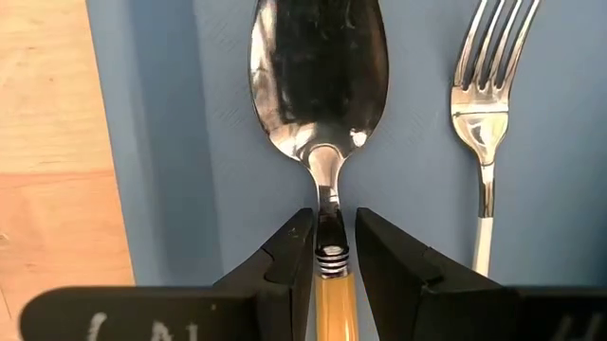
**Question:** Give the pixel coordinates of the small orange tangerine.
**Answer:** small orange tangerine not visible

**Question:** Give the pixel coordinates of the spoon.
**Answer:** 321,104

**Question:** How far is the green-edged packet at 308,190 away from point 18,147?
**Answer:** no green-edged packet visible

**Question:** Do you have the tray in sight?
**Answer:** yep

